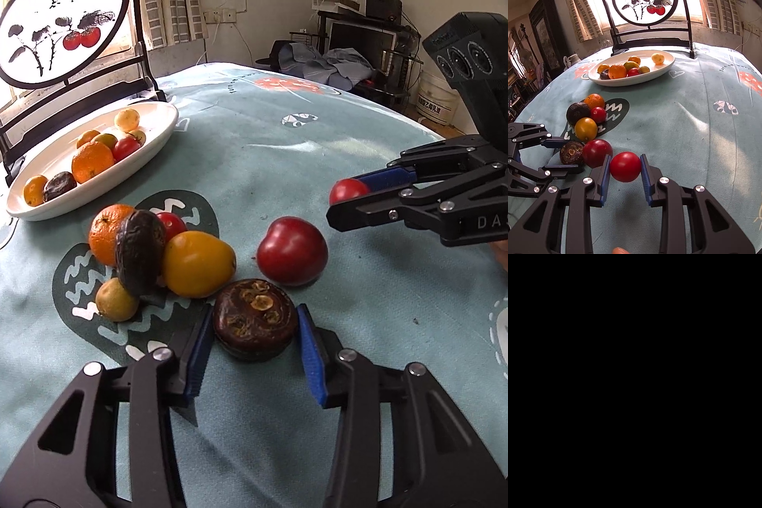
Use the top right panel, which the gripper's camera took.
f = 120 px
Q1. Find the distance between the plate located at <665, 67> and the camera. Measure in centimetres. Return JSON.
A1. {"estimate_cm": 23.3}

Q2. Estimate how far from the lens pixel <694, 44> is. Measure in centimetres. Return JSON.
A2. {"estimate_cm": 45.0}

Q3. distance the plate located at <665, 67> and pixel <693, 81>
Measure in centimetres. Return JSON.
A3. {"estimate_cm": 7.1}

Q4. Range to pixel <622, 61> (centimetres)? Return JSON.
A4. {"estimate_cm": 39.1}

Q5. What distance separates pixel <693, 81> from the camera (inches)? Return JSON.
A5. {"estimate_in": 9.2}

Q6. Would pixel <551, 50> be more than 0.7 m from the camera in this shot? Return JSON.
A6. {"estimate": true}

